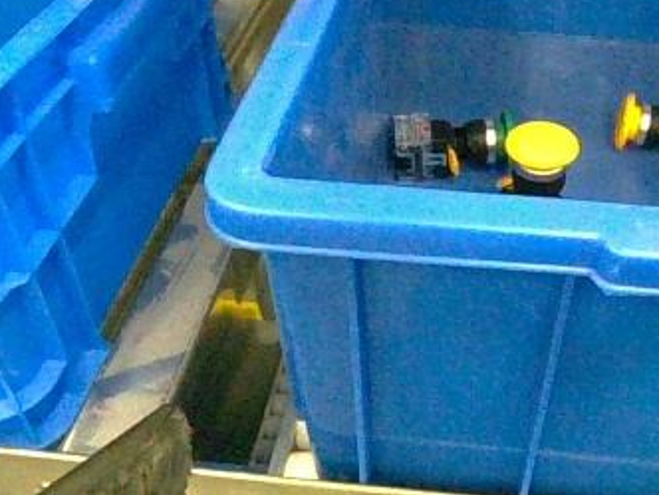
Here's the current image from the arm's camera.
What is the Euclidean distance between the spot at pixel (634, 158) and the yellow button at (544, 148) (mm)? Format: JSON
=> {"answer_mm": 127}
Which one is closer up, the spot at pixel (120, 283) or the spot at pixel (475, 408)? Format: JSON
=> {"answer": "spot at pixel (475, 408)"}
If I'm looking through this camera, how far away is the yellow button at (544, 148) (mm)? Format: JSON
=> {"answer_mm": 433}
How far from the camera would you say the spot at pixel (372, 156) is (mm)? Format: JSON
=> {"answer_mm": 493}
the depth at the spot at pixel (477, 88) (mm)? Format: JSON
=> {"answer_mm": 610}
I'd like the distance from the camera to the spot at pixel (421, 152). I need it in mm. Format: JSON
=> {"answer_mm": 520}
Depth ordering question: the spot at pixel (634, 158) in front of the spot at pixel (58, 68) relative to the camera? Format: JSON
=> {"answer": false}
